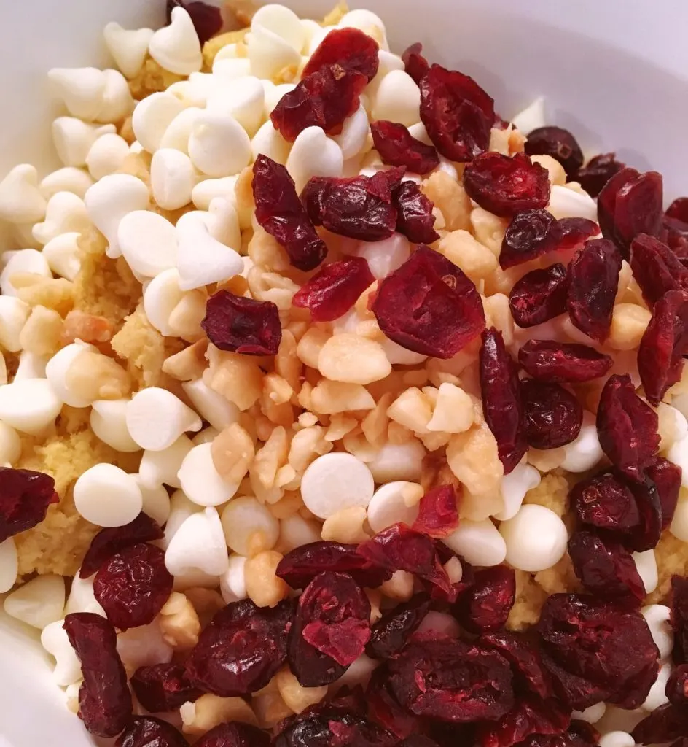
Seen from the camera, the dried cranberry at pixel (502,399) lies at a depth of 16.2 cm.
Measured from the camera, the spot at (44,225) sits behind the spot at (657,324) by 2.5 cm.
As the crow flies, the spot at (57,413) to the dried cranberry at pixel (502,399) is 6.3 cm.
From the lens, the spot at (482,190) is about 17.5 cm away.
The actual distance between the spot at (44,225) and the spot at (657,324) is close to 9.6 cm.
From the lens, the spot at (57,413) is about 17.2 cm away.
